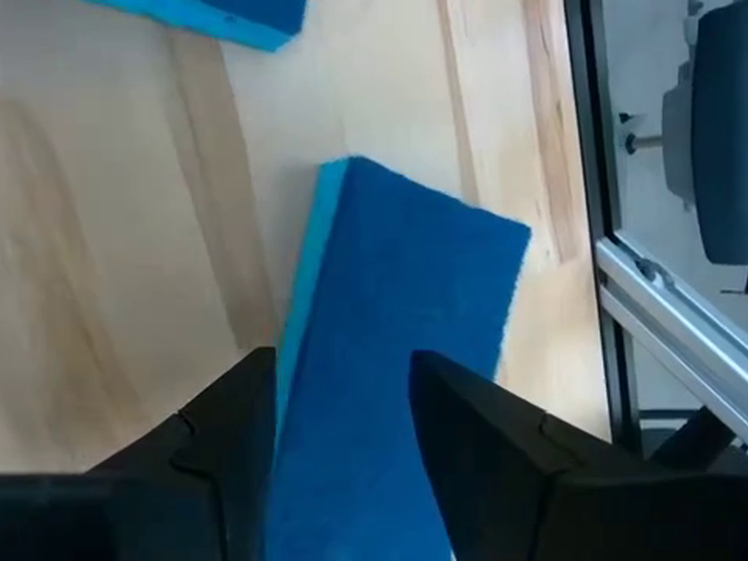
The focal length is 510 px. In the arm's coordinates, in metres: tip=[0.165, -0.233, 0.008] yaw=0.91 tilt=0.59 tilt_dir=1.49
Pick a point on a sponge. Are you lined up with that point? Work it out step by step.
Sponge: pixel (410, 298)
Where the gripper would land: (335, 368)
Error right in the picture ≈ 0.020 m
Error up in the picture ≈ 0.015 m
Picture right, in the arm's axes = (cos(yaw), sin(yaw)) = (cos(0.91), sin(0.91)) = (0.614, 0.790)
Picture up, in the arm's axes = (-sin(yaw), cos(yaw)) = (-0.790, 0.614)
Move = error right × picture right + error up × picture up = 0.020 × (0.614, 0.790) + 0.015 × (-0.790, 0.614) = (0.000, 0.025) m
Goal = tip + move = (0.165, -0.233) + (0.000, 0.025) = (0.165, -0.208) m
Distance to move = √(0.000² + 0.025²) = 0.025 m
Lined up (within 0.02 m)? 0.025 ≥ 0.02, so no
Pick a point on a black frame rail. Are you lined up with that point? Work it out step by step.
Black frame rail: pixel (592, 125)
Where the gripper would land: (335, 368)
Error right in the picture ≈ 0.118 m
Error up in the picture ≈ 0.074 m
Picture right, in the arm's axes = (cos(yaw), sin(yaw)) = (cos(0.91), sin(0.91)) = (0.614, 0.790)
Picture up, in the arm's axes = (-sin(yaw), cos(yaw)) = (-0.790, 0.614)
Move = error right × picture right + error up × picture up = 0.118 × (0.614, 0.790) + 0.074 × (-0.790, 0.614) = (0.014, 0.139) m
Goal = tip + move = (0.165, -0.233) + (0.014, 0.139) = (0.179, -0.094) m
Distance to move = √(0.014² + 0.139²) = 0.140 m
Lined up (within 0.02 m)? 0.140 ≥ 0.02, so no
